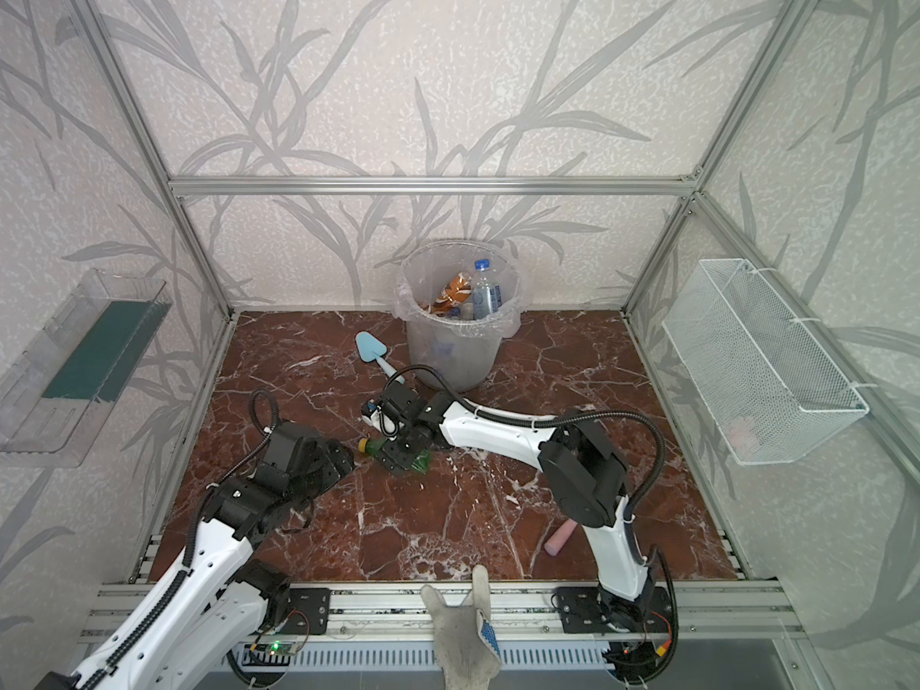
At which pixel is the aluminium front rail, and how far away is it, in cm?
(517, 606), 76.6 cm
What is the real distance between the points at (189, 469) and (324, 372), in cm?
37.2
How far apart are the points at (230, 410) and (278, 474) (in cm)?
51.6
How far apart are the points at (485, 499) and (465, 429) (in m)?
0.336
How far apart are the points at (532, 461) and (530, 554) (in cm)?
36.2
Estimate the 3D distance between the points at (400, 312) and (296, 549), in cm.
51.4
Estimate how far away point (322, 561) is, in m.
0.808
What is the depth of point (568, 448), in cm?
51.7
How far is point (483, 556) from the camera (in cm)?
81.5
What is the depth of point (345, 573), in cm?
79.7
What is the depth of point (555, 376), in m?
1.092
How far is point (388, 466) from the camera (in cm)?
82.8
